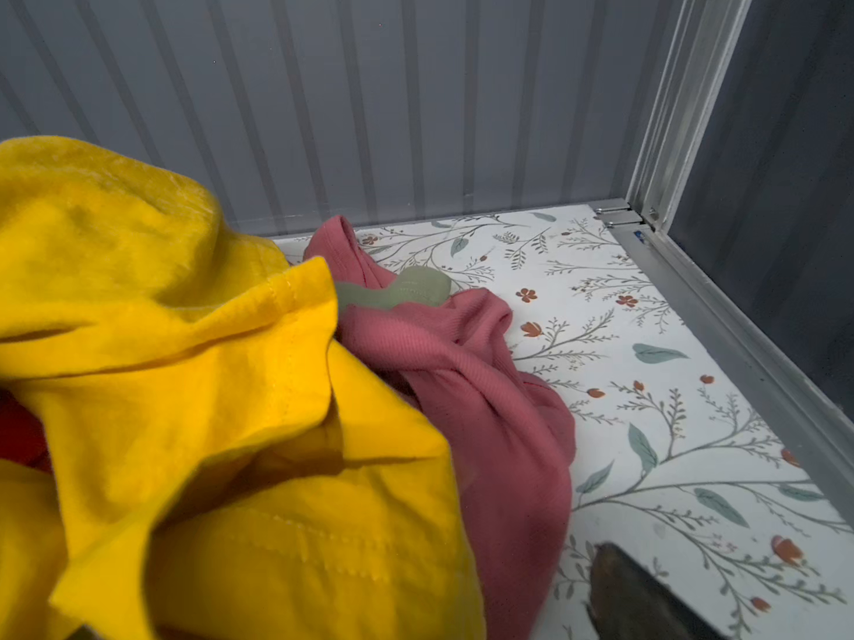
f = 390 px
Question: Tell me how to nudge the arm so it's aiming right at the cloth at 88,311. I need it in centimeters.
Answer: 10.0 to the left; 3.7 up

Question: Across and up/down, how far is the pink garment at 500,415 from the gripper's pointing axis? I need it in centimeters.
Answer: 4.9 to the right; 2.0 down

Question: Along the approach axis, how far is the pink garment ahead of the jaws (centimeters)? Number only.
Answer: 8.2

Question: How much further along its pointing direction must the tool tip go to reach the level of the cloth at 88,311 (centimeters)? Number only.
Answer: 5.9

